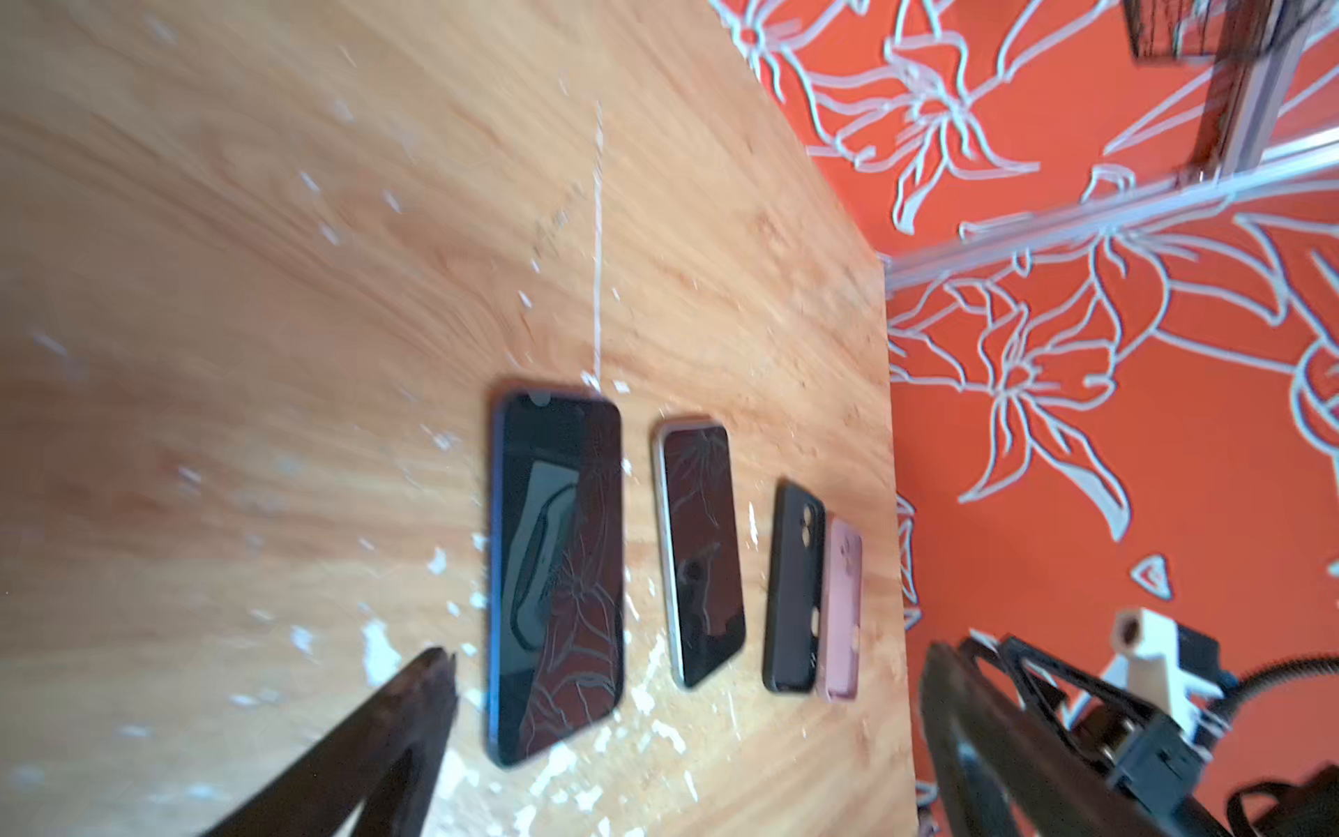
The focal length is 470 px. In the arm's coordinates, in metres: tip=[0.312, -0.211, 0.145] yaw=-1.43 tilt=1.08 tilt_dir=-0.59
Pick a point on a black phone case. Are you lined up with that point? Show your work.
Black phone case: pixel (797, 562)
Spot straight below the gripper: (404, 608)
Gap right in the picture ~ 0.309 m
Gap up in the picture ~ 0.003 m
Picture right, in the arm's axes = (cos(yaw), sin(yaw)) = (cos(-1.43), sin(-1.43)) = (0.140, -0.990)
Picture up, in the arm's axes = (-sin(yaw), cos(yaw)) = (0.990, 0.140)
Move = gap right * picture right + gap up * picture up = 0.309 * (0.140, -0.990) + 0.003 * (0.990, 0.140) = (0.046, -0.305) m
Target = tip + move = (0.312, -0.211) + (0.046, -0.305) = (0.358, -0.516) m
Length of the move = sqrt(0.046**2 + (-0.305)**2) = 0.308 m
Lined up (within 0.02 m)? 0.308 >= 0.02, so no
